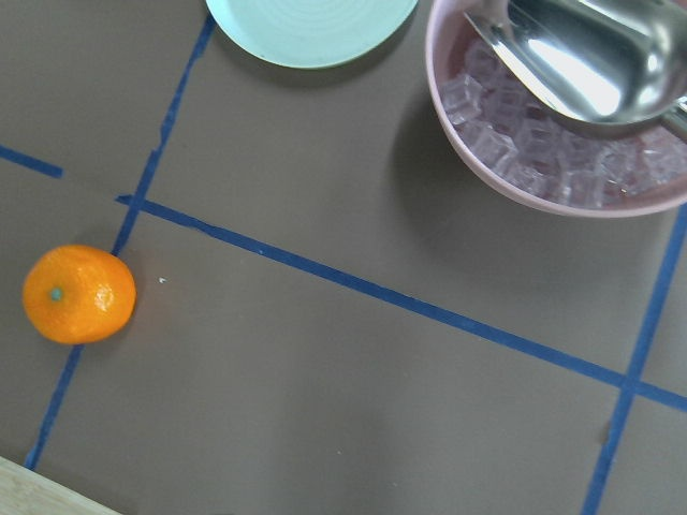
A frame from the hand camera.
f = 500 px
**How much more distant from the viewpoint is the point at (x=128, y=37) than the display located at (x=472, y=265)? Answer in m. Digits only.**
display not visible

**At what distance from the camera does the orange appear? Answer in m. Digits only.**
0.359

